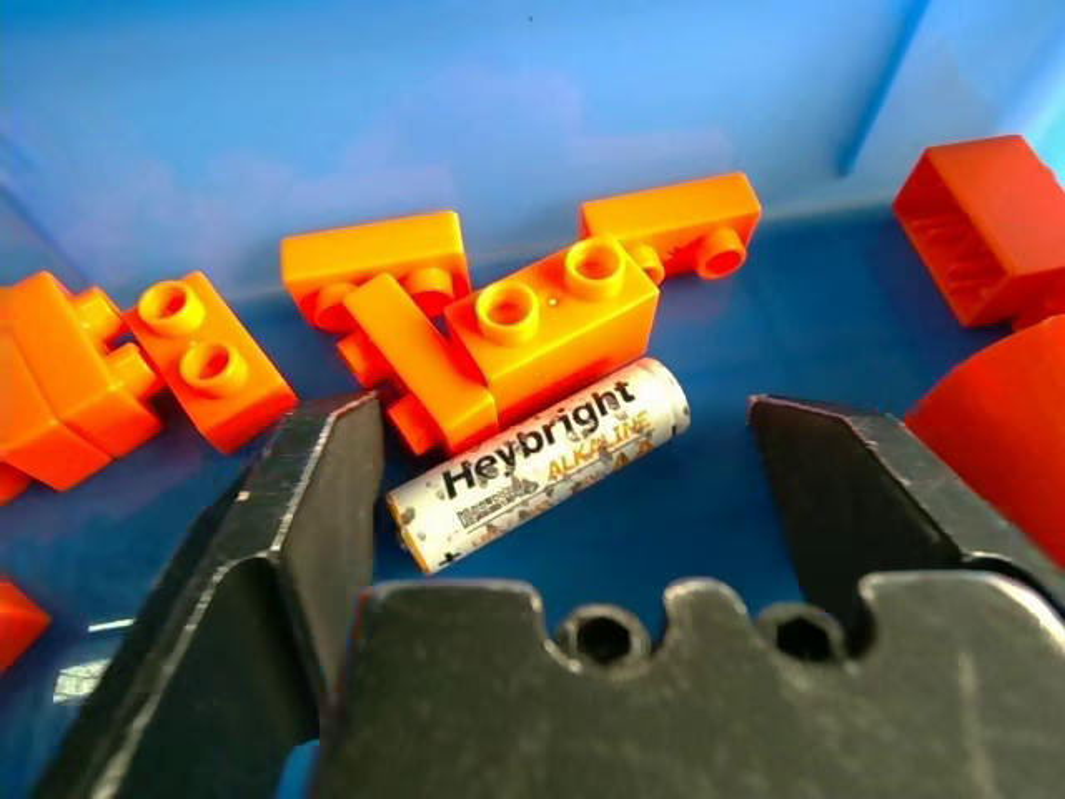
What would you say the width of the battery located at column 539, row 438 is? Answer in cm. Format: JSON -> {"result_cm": 1.4}
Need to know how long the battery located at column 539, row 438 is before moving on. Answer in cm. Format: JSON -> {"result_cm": 5.1}
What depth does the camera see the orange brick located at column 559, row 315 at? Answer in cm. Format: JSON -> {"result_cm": 10.2}
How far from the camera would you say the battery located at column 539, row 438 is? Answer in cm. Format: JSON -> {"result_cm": 10.4}
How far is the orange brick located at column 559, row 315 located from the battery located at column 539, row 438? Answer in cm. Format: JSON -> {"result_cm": 2.0}
